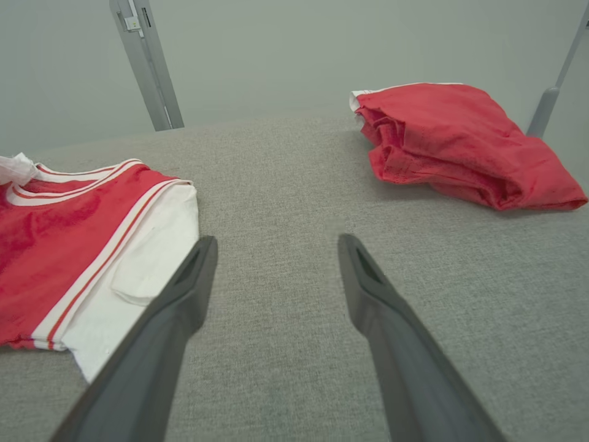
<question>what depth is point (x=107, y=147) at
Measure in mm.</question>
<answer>365</answer>
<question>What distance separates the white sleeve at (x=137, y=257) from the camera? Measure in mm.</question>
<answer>194</answer>
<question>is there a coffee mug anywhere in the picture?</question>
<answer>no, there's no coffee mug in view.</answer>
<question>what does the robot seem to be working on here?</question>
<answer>it looks like it's folding or sorting clothes on a grey surface.</answer>
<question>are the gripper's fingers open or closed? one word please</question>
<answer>open</answer>
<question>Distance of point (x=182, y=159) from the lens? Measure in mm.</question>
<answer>321</answer>
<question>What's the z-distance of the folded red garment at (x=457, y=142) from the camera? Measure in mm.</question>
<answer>230</answer>
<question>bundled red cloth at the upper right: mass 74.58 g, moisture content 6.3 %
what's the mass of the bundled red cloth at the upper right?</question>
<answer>its mass is 74.58 g.</answer>
